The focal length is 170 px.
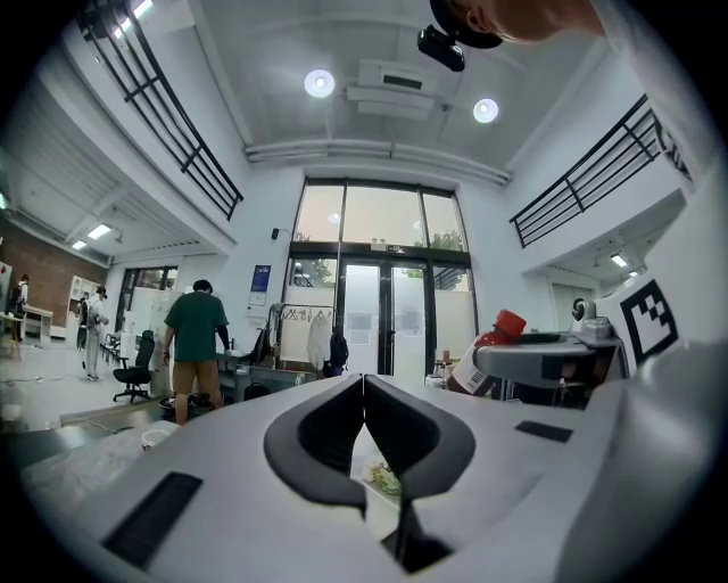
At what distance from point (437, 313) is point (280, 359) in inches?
110.27

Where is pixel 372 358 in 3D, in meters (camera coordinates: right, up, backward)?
(0.146, -1.083, -2.669)

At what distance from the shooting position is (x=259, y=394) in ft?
5.240

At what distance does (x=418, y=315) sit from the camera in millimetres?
2888

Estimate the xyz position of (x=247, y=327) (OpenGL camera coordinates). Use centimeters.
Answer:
(-179.7, -56.1, -234.3)

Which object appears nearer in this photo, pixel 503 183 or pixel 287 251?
pixel 287 251

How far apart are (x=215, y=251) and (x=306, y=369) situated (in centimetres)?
256.4

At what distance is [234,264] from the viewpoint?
8.469ft

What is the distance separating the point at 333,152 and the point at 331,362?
409.0cm

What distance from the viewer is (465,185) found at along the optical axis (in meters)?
3.451

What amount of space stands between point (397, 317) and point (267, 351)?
2.098m

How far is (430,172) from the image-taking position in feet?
11.195

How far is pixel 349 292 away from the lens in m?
2.913

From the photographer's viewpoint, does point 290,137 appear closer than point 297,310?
No

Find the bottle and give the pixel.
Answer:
[470, 367]

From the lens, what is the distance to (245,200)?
292.6 cm

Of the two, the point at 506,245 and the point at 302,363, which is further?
the point at 506,245

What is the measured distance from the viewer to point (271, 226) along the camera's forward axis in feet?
9.228
